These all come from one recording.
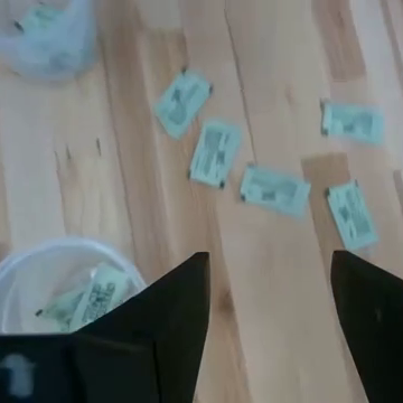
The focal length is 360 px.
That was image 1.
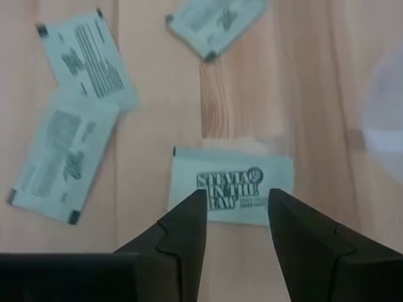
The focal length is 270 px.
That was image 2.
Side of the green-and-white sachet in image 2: left.
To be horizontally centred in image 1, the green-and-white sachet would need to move left.
